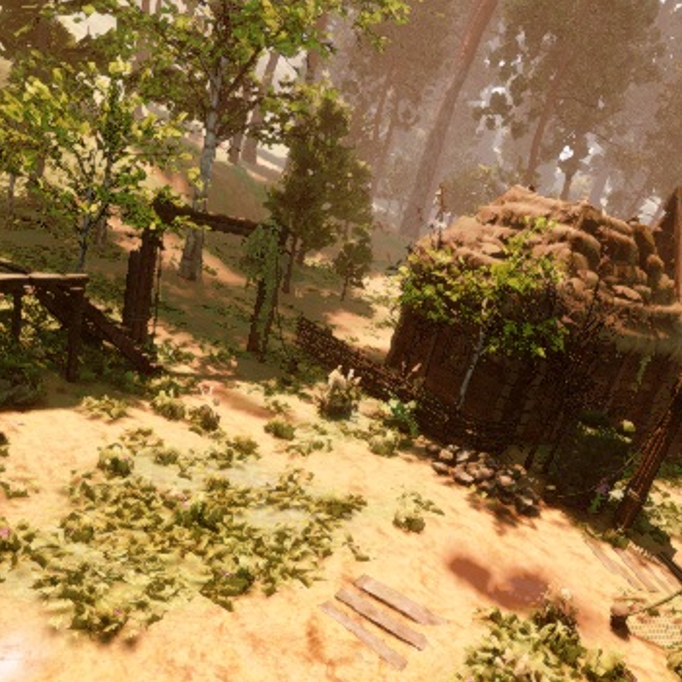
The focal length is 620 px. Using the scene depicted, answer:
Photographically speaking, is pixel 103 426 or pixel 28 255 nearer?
pixel 103 426

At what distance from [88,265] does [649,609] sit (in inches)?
803

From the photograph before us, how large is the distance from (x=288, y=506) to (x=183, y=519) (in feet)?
6.25

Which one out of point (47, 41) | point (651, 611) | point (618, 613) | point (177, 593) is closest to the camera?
point (177, 593)

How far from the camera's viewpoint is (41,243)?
2427 cm

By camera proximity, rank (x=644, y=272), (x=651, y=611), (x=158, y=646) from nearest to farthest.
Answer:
(x=158, y=646)
(x=651, y=611)
(x=644, y=272)

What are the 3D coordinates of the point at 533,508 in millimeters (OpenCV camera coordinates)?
(4095, 3578, 12442)

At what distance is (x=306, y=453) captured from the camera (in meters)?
12.4

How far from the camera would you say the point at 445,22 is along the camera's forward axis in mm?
58261

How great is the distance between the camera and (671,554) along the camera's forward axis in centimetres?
1202

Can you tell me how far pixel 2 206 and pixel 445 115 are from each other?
35.3 meters

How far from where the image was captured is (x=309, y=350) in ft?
69.8

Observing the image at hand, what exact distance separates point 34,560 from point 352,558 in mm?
4239

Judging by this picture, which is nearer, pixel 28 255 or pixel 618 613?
pixel 618 613

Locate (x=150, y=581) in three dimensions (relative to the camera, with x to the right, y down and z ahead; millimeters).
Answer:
(-2287, 2968, 7489)

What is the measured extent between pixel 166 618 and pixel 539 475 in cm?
1022

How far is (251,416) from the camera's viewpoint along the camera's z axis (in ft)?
46.0

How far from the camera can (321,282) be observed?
3373 centimetres

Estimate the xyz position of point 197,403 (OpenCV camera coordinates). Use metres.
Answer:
(-3.08, 1.48, 13.99)

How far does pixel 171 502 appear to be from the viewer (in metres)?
9.48

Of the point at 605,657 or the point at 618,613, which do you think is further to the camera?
the point at 618,613

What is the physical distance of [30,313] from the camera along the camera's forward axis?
15169 millimetres

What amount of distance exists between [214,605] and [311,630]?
1244 mm
